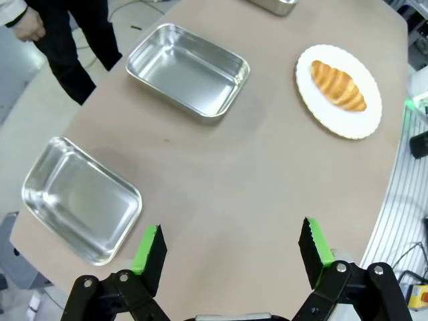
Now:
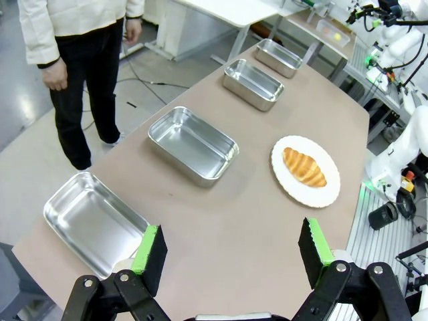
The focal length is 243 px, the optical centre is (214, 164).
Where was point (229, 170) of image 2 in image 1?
[239, 98]
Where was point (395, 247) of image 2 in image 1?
out of view
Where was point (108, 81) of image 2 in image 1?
[100, 11]
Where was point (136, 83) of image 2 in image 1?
[138, 5]
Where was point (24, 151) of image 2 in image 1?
[32, 105]
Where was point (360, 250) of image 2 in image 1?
[400, 183]
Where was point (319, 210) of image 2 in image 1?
[359, 142]
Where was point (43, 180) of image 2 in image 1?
[56, 128]
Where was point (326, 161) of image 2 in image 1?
[363, 78]
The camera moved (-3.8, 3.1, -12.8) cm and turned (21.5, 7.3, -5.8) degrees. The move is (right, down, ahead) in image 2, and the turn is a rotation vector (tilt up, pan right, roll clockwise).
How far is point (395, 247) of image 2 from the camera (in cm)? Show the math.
In image 1: out of view, so can't triangulate
Depth by eye ≈ 77.5 cm
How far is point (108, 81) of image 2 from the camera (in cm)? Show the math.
In image 1: (100, 11)
Lens distortion: too large to triangulate
Depth by eye ≈ 104.7 cm
